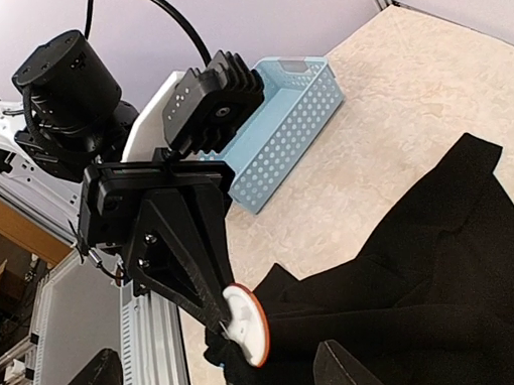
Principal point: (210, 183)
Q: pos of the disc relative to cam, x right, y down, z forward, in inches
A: (0.6, 2.6, 5.8)
